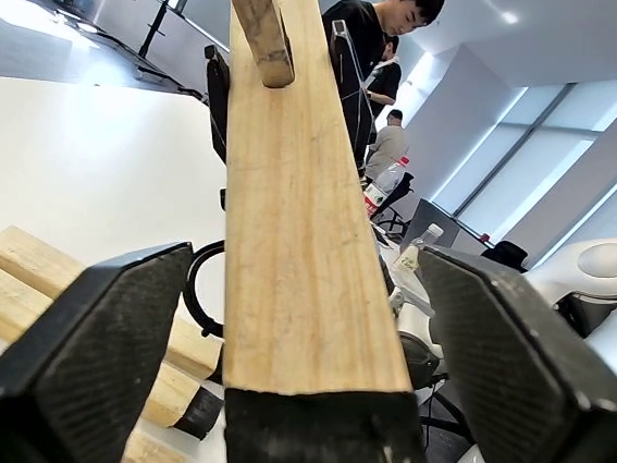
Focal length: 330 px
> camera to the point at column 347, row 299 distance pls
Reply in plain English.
Roughly 8.1 centimeters.
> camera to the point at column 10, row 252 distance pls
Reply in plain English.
Roughly 27.8 centimeters.
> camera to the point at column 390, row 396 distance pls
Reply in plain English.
Roughly 6.5 centimeters.
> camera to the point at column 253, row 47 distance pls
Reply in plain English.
Roughly 11.9 centimeters.
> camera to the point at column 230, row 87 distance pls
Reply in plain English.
Roughly 12.9 centimeters.
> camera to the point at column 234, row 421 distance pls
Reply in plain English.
Roughly 6.5 centimeters.
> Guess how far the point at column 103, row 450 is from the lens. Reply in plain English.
It's 6.1 centimeters away.
